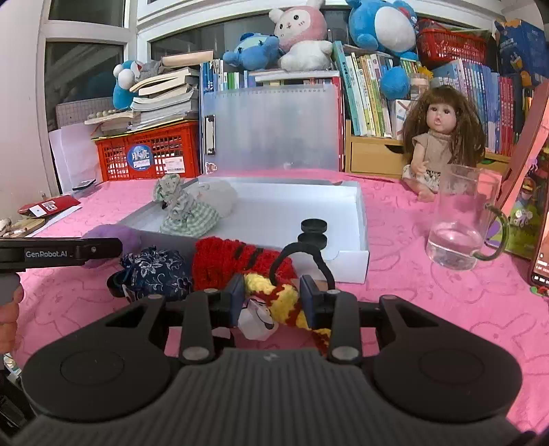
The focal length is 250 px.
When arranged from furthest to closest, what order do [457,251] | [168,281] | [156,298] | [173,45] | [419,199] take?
[173,45] > [419,199] > [457,251] > [168,281] > [156,298]

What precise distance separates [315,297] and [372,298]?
0.439 feet

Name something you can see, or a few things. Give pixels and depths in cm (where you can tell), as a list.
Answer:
- long-haired doll (442,137): 41.2 cm
- knitted toy (284,302): 12.3 cm
- clear glass jug (463,220)

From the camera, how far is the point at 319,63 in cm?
53.2

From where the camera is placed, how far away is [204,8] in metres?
0.646

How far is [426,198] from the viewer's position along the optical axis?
1.301 feet

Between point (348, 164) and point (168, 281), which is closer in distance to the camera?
point (168, 281)

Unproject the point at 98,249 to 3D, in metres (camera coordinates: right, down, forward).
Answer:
(-0.145, 0.026, 0.179)

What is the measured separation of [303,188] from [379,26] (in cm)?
46.7

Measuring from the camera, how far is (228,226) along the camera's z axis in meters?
0.344

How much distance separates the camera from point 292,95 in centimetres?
54.1

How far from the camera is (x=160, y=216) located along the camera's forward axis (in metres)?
0.371

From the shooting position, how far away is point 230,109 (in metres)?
0.572

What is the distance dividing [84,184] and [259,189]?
0.523m

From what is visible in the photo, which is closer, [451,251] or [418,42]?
[451,251]

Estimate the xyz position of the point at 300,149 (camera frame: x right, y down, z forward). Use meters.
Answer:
(0.068, -0.159, 0.572)

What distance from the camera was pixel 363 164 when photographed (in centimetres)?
55.6

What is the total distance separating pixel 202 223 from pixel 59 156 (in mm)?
608
